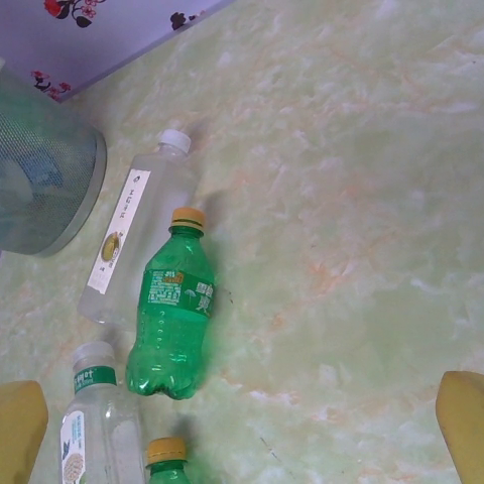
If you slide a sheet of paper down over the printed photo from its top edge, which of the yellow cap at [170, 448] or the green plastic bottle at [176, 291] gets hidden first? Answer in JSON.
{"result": "the green plastic bottle"}
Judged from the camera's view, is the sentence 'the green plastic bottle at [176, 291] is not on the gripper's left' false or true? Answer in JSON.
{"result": "false"}
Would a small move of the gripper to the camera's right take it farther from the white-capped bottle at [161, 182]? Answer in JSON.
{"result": "yes"}
